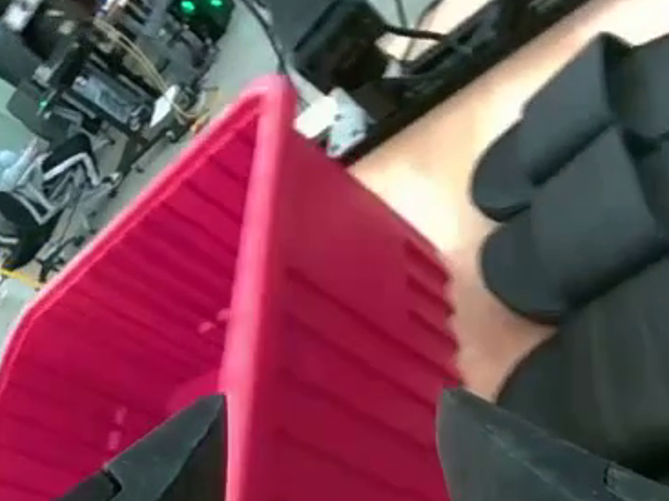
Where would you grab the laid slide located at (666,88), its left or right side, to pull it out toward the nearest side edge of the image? Right
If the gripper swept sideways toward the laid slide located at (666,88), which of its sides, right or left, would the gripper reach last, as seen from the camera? Right
